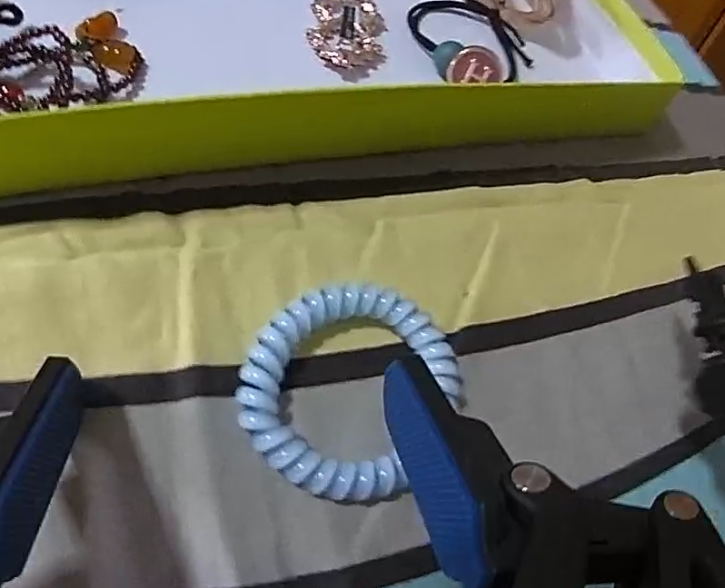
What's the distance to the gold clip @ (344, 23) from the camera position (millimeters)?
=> about 178 millimeters
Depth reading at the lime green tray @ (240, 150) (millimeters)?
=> about 143 millimeters
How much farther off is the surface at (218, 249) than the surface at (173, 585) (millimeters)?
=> about 37 millimeters
